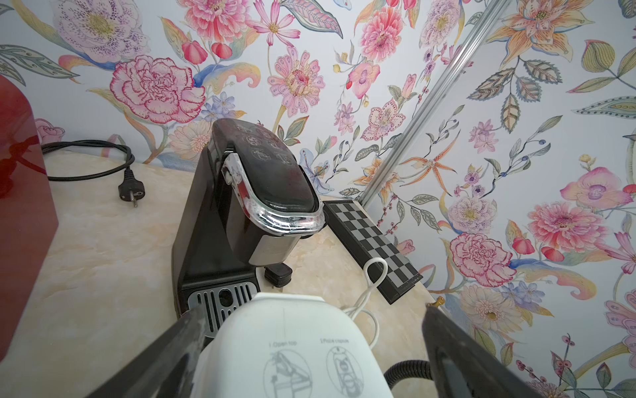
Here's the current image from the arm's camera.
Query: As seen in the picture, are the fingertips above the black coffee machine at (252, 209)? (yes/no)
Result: no
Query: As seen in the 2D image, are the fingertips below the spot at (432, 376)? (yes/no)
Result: no
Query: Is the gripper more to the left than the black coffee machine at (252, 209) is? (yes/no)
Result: no
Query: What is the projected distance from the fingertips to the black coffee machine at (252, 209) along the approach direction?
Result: approx. 0.107 metres
